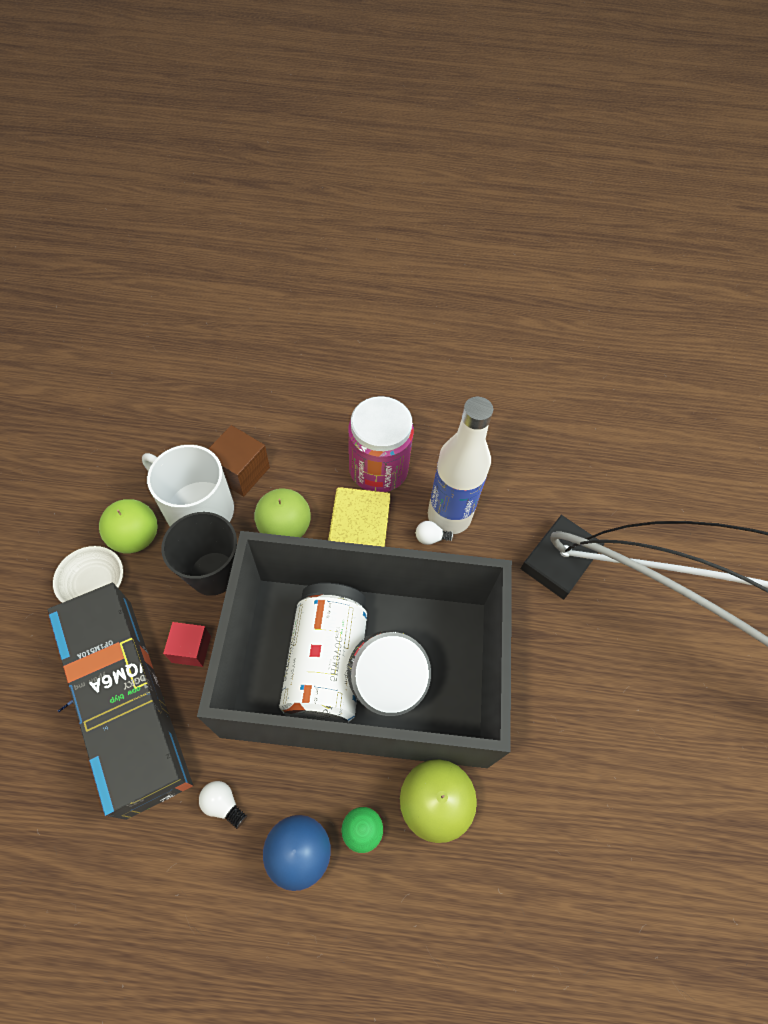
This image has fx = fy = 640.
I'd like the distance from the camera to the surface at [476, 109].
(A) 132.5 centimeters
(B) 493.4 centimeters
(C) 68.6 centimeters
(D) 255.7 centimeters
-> (A)
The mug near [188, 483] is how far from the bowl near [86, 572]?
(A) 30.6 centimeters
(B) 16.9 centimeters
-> (B)
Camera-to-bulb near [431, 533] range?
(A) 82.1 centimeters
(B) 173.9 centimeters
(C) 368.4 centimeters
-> (A)
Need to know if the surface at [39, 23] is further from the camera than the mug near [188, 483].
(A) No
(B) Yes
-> (B)
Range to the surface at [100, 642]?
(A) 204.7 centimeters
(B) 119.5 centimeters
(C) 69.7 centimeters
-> (C)
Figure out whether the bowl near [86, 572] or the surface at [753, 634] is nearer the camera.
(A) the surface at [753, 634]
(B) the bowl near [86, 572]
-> (A)
